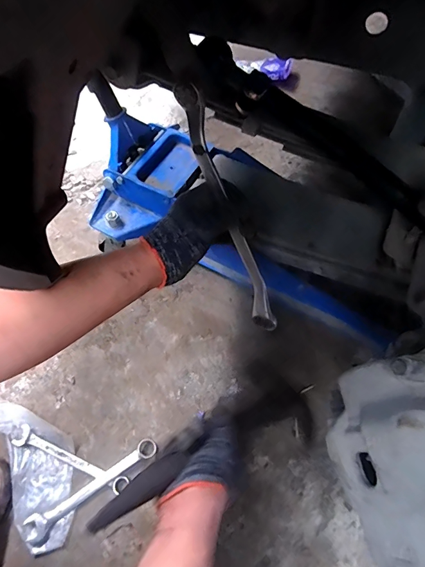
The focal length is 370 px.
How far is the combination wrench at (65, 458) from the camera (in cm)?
61.1
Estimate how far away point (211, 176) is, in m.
0.429
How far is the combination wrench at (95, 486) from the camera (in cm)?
59.5
